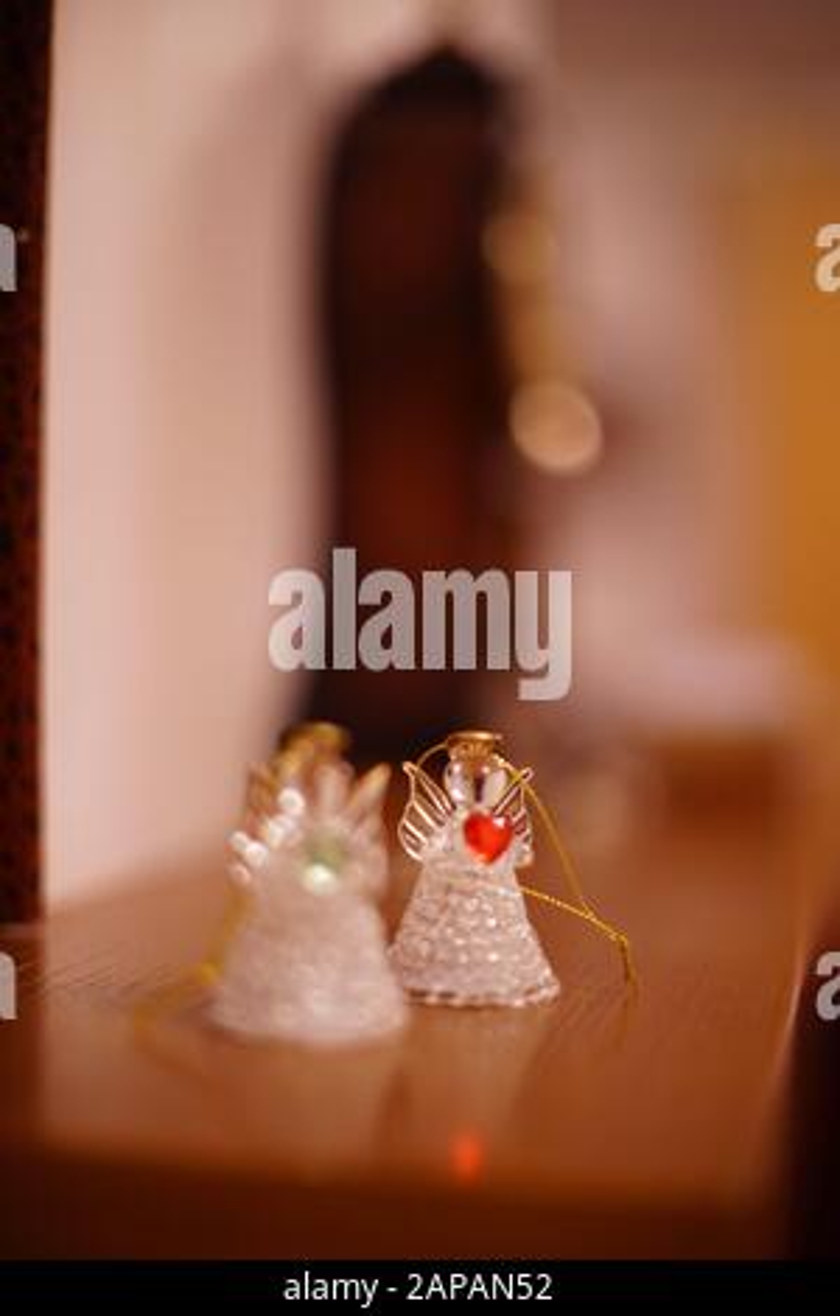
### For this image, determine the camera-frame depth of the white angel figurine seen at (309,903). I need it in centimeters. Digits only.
40.8

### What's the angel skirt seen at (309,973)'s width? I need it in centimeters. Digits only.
2.7

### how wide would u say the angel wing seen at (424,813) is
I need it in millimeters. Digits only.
8

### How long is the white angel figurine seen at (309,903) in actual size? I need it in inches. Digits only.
2.1

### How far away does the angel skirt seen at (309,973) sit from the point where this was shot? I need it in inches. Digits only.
16.0

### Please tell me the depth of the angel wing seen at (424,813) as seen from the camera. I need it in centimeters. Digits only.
44.3

